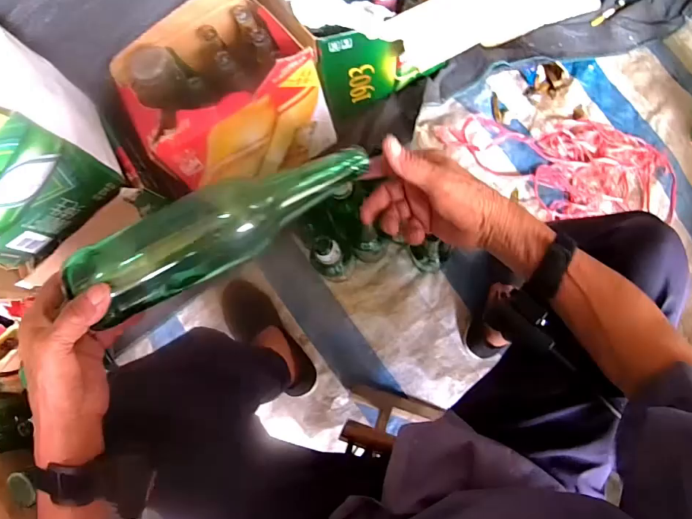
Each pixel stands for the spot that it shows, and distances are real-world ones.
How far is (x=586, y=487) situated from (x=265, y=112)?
665mm

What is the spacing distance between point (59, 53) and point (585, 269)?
2.578 ft

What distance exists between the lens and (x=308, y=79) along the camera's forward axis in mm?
671

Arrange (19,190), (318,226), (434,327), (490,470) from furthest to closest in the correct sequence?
(434,327) → (318,226) → (19,190) → (490,470)

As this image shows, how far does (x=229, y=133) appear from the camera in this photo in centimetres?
66.1

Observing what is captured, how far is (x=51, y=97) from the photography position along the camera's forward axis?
48.4 centimetres

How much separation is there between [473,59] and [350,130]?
1.122ft

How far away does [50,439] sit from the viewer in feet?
0.84

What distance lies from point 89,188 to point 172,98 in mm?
227

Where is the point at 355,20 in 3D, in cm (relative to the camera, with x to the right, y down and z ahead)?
(2.9, -35.5, 61.0)

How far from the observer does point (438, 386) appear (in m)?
0.82

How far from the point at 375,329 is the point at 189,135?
47.2cm

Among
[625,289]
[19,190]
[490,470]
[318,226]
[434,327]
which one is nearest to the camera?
[625,289]

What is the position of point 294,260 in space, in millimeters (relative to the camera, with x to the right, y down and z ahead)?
(-108, 2, 938)

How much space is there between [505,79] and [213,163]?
65.7 cm

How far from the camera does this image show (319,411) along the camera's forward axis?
0.83 meters

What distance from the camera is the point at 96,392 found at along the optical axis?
0.30 meters

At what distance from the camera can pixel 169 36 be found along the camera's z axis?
2.210 feet

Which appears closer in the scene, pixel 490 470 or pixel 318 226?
pixel 490 470

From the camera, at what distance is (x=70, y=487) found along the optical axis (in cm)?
26.4

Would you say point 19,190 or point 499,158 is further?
point 499,158

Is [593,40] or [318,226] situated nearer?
[318,226]

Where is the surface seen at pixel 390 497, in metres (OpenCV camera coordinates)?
(0.057, 0.244, 0.422)
